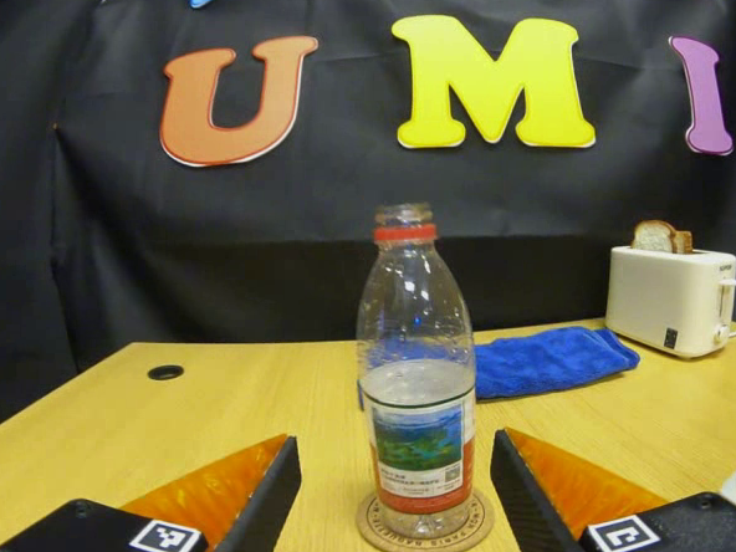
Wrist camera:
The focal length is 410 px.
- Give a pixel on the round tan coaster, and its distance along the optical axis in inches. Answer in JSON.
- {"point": [423, 546], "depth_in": 6}
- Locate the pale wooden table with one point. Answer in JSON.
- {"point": [230, 394]}
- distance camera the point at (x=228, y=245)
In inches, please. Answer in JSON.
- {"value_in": 22}
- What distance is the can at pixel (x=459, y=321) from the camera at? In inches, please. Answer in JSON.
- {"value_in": null}
